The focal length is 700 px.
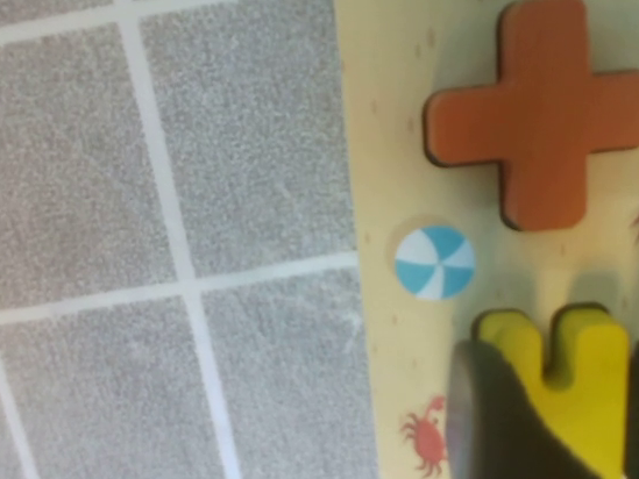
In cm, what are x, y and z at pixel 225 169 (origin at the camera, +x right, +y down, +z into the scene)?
(-1.6, -1.2, 12.3)

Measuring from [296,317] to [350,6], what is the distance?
0.180 ft

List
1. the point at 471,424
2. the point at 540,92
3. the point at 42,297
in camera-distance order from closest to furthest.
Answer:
the point at 471,424
the point at 540,92
the point at 42,297

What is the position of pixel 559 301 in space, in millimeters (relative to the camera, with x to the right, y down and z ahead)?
(40, 10, 120)

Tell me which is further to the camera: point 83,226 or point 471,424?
point 83,226

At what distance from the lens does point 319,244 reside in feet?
0.415

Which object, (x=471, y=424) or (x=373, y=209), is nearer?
(x=471, y=424)

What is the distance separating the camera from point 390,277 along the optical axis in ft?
0.392

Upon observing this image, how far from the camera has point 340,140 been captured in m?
0.122

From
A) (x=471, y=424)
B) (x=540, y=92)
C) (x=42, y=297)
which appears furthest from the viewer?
(x=42, y=297)

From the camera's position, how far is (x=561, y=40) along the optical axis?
106 mm

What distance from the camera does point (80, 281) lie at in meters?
0.127

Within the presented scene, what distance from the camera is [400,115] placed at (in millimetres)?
112

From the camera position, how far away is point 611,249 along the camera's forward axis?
11.8 cm

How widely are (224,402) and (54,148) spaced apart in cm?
5.6

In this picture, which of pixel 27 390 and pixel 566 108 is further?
pixel 27 390

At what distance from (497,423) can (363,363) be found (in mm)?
48

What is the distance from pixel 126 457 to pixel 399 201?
0.073 m

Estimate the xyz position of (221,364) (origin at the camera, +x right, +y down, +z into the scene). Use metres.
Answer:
(-0.018, 0.024, 0.131)

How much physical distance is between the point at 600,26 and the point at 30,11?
9.0 cm

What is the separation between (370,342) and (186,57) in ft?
0.190

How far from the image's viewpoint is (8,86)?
119 millimetres

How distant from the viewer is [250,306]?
12.9 centimetres
